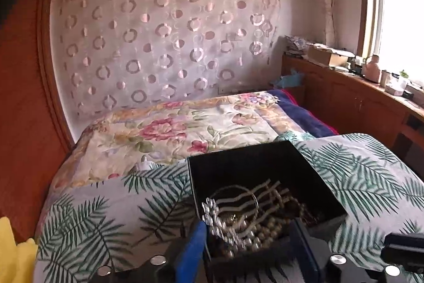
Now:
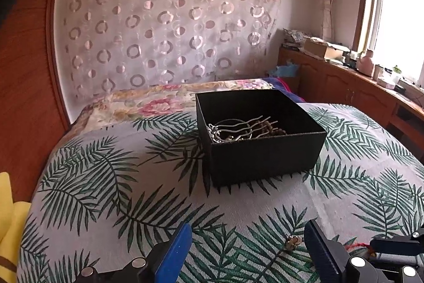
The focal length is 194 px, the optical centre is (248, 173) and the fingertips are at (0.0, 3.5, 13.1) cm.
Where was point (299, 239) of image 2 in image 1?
out of view
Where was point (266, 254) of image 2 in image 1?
out of view
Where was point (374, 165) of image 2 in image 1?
[394, 220]
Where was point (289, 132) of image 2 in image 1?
[302, 204]
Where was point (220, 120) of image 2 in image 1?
[220, 187]
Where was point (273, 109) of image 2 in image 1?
[282, 165]
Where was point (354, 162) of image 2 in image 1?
[373, 222]
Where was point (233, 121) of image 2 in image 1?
[235, 190]
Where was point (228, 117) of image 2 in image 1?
[229, 183]
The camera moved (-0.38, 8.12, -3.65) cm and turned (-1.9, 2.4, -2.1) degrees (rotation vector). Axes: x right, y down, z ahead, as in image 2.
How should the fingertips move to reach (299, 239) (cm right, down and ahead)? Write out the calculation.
Match in image 1: out of view, so can't triangulate
Depth by eye ~ 16.4 cm
Right of the camera ~ 4.5 cm
Down from the camera ~ 5.9 cm
Offset = (right, down, depth) - fingertips = (4.5, 5.9, 16.4) - (0.0, 3.5, 13.1) = (4.5, 2.4, 3.3) cm
Would closing now pinch that exact spot? no
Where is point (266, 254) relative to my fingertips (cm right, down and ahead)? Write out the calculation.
Match in image 1: out of view, so can't triangulate
Depth by eye ~ 15.3 cm
Right of the camera ~ 1.5 cm
Down from the camera ~ 6.7 cm
Offset = (right, down, depth) - fingertips = (1.5, 6.7, 15.3) - (0.0, 3.5, 13.1) = (1.5, 3.2, 2.2) cm
Would closing now pinch that exact spot? no
